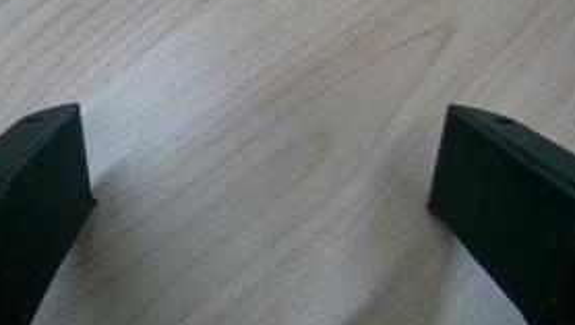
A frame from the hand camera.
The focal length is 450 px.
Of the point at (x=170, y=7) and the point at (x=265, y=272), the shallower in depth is the point at (x=265, y=272).
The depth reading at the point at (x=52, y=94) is 108 mm.
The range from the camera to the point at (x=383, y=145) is 114 mm.
